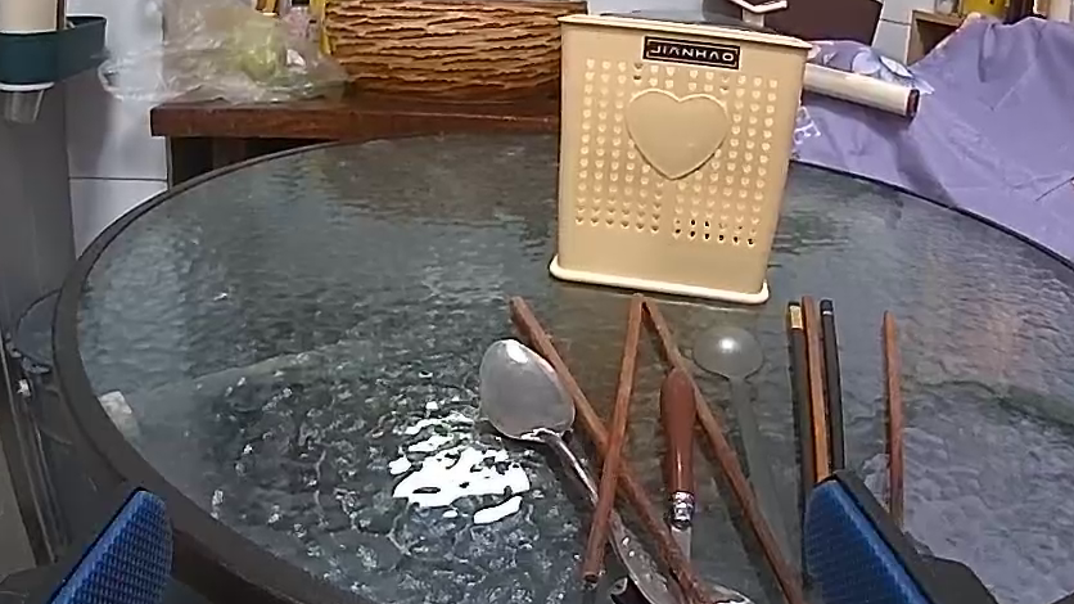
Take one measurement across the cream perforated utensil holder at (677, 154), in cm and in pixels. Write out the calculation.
Physical size: about 13.1 cm
Edge pixels: (560, 144), (786, 172)
Size in pixels = sqrt((786 - 560)^2 + (172 - 144)^2) = 228 px
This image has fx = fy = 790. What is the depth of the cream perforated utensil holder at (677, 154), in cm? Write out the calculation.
Distance = focal length * physical size / size in pixels = 790 * 13.1 / 228 = 45.4 cm
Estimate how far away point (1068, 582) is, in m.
0.217
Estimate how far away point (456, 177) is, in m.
0.707
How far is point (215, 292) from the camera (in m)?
0.436
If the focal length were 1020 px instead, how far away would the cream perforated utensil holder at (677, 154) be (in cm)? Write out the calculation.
Distance = focal length * physical size / size in pixels = 1020 * 13.1 / 228 = 58.6 cm
